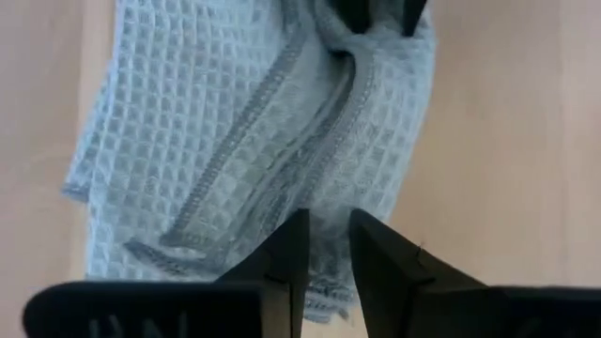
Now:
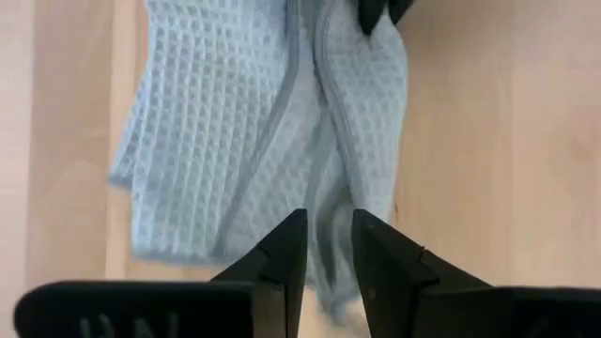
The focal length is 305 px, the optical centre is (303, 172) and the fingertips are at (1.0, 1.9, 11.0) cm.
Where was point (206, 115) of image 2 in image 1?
[183, 112]
